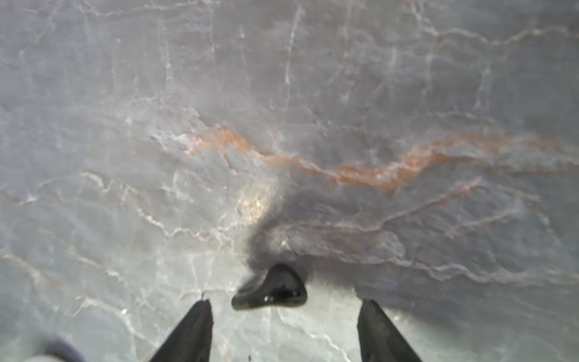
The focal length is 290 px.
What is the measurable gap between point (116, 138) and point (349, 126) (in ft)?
0.306

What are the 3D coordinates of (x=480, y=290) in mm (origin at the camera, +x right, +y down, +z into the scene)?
(62, 33, 97)

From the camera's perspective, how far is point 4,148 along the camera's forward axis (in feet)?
0.436

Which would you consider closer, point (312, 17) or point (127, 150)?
point (312, 17)

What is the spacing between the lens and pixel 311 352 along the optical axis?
0.397 ft

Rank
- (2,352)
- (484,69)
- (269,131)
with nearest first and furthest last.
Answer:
(484,69)
(269,131)
(2,352)

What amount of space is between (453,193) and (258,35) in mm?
77

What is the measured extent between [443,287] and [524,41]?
0.073 m

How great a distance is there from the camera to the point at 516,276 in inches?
3.66

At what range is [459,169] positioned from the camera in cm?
8.8

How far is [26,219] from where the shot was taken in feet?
0.468

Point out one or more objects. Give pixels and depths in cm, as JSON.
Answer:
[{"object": "table", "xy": [314, 40], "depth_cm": 8.6}]

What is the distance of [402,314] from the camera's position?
106 millimetres

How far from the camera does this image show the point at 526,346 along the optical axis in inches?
3.89

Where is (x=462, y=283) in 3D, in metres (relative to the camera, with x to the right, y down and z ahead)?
(0.057, 0.031, 0.098)

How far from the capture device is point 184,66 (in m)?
0.099

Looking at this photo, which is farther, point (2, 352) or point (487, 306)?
point (2, 352)

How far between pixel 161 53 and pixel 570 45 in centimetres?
12.3
